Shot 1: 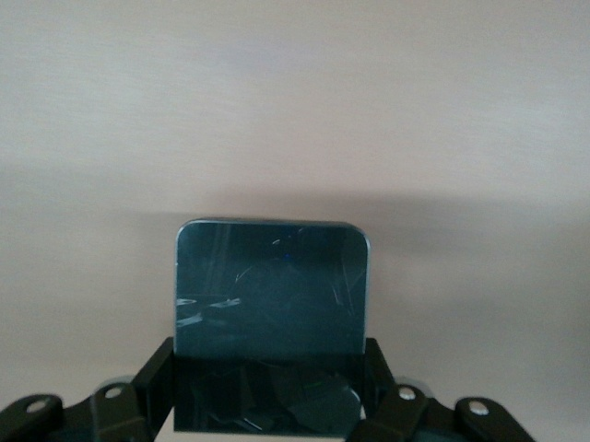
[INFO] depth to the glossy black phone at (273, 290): 133 mm
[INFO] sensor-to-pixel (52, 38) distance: 167 mm
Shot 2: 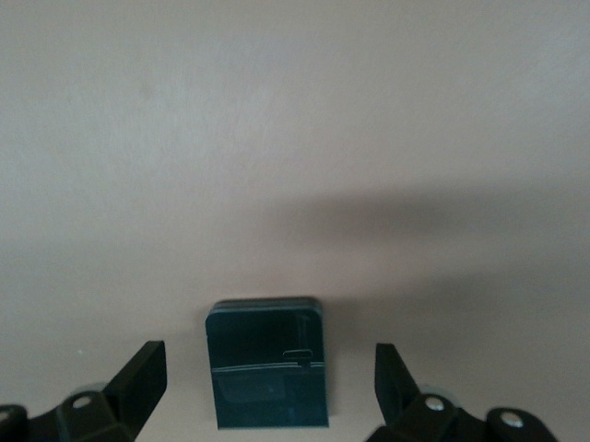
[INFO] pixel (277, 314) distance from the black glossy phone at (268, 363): 33 mm
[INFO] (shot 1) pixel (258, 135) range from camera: 178 mm
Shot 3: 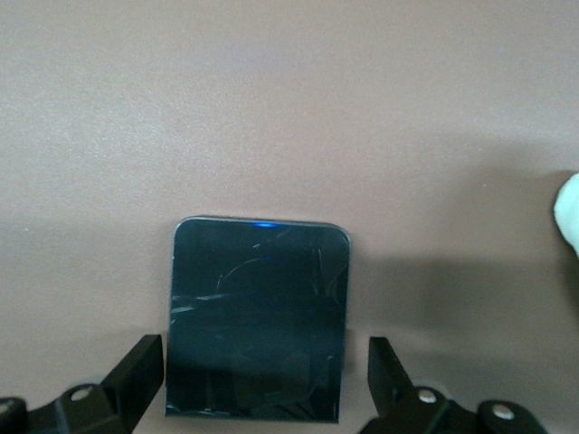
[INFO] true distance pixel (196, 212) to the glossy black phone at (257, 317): 52 mm
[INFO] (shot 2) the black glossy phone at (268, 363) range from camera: 217 mm
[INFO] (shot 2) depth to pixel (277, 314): 211 mm
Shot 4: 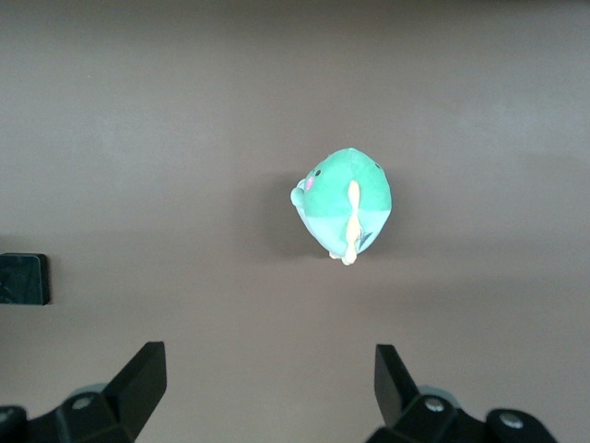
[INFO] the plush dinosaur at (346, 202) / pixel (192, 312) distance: 350 mm
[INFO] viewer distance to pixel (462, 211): 566 mm
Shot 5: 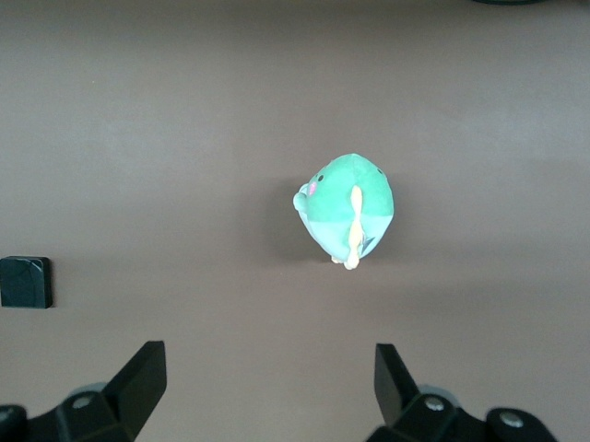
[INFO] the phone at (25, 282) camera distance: 572 mm
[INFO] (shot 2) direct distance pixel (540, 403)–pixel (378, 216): 163 mm
